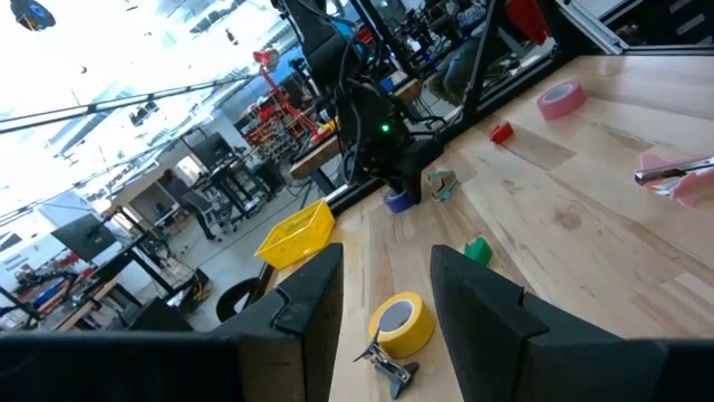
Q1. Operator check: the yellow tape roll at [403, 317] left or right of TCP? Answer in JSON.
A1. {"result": "right"}

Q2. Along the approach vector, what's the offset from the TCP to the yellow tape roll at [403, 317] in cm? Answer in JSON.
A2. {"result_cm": 19.5}

